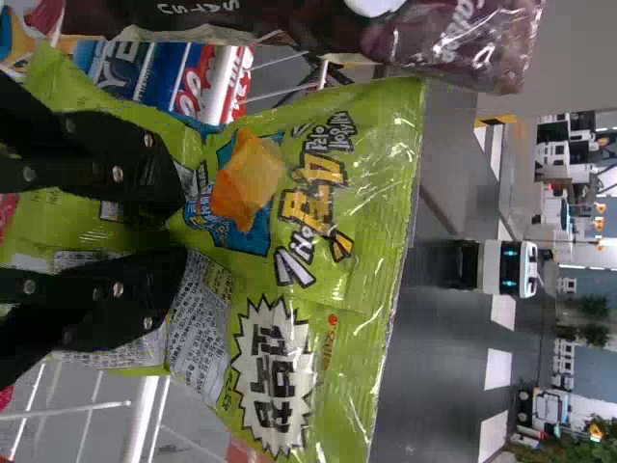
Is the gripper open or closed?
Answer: The gripper is closed on the item between its fingers.
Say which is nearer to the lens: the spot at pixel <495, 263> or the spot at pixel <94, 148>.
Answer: the spot at pixel <94, 148>
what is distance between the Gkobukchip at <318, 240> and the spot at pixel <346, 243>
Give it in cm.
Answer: roughly 1.0 cm
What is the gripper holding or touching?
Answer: A green snack bag
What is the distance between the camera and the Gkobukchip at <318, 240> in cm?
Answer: roughly 12.3 cm
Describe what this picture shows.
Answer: A black gripper pinches a shiny green snack bag with Korean writing, with a dark brown-maroon package and white wire racks nearby, and a gray floor and other equipment in the background.
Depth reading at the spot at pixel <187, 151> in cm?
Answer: roughly 16.6 cm
